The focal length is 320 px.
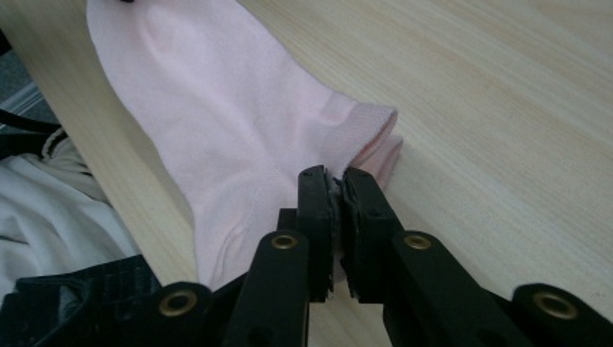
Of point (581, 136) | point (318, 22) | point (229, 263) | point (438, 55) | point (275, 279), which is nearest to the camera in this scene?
point (275, 279)

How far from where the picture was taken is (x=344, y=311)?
13.2 centimetres

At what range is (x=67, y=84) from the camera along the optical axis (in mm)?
208

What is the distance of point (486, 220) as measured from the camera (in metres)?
0.136

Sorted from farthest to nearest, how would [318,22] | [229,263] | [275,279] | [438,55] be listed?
1. [318,22]
2. [438,55]
3. [229,263]
4. [275,279]

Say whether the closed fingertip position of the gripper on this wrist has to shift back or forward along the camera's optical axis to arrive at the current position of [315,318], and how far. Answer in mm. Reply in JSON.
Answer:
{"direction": "forward", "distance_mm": 21}

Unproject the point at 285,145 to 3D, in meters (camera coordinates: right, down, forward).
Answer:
(-0.008, -0.011, 0.127)

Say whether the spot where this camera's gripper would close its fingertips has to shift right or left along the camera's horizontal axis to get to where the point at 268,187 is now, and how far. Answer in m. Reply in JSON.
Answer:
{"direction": "left", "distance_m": 0.023}

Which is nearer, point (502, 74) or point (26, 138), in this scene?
point (502, 74)

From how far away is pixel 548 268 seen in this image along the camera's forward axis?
12.7 cm

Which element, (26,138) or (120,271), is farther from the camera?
(26,138)

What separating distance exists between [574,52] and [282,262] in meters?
0.186

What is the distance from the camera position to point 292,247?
69 mm

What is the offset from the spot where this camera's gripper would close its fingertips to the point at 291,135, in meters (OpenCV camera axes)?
(-0.015, -0.022, 0.016)

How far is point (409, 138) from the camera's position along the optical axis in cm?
15.5

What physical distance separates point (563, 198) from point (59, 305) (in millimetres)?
254

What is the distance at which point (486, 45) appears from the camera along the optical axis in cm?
16.7

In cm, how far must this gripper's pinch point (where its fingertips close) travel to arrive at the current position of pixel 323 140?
2.0

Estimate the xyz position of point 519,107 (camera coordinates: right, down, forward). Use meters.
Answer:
(0.104, -0.032, 0.152)

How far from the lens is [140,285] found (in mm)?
179

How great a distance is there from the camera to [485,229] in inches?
5.33

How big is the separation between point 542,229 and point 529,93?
68 millimetres

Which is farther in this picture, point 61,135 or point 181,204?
point 61,135

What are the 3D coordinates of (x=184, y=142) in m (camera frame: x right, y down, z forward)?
(-0.054, -0.014, 0.138)

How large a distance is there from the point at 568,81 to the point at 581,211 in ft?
0.215

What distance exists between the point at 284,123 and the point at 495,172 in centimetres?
9.8

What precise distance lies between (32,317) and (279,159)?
0.166 metres
